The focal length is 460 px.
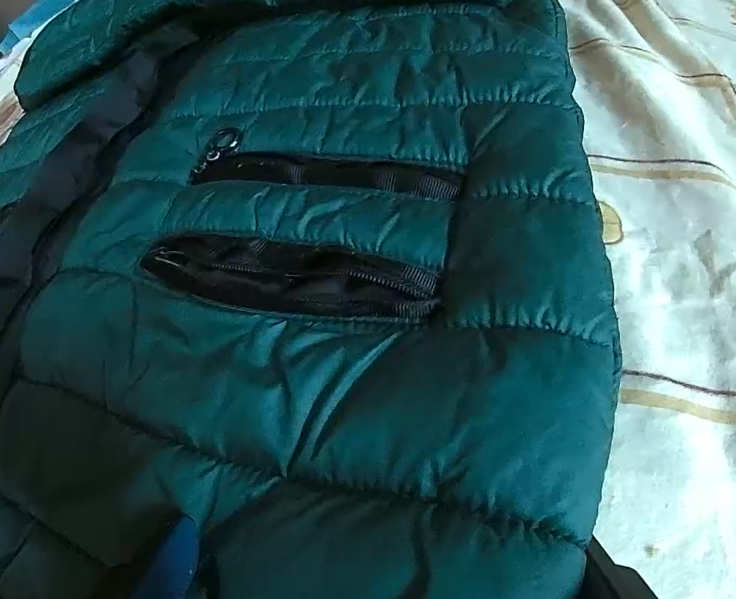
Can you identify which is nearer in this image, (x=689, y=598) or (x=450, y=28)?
(x=689, y=598)

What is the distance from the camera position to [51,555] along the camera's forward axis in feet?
0.348

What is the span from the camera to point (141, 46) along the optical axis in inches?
10.47

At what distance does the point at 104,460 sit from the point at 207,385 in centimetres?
4.3

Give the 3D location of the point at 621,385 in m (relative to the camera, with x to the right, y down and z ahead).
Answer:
(0.078, 0.023, 0.124)

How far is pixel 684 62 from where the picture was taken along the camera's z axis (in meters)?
0.199

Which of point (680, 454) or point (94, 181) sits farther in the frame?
point (94, 181)

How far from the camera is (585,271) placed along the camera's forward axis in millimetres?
117

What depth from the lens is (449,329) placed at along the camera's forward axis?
0.117 m

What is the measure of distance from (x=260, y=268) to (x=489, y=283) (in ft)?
0.231

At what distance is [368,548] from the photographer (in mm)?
91

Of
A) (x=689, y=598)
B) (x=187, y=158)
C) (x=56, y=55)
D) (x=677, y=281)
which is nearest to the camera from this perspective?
(x=689, y=598)

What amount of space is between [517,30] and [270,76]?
0.395 ft

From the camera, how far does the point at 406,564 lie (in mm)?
87

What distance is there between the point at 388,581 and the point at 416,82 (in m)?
0.178

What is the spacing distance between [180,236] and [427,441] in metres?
0.118

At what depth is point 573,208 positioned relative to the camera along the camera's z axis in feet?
0.422

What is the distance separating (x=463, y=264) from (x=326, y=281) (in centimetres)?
4.0

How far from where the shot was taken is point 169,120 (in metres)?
0.207

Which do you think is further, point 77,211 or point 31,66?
point 31,66

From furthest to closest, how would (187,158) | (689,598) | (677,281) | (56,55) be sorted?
(56,55) → (187,158) → (677,281) → (689,598)

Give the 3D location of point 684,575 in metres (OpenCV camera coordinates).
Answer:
(0.093, 0.073, 0.092)

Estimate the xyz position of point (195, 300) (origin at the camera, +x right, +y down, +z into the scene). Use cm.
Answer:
(-5.5, -0.1, 14.2)
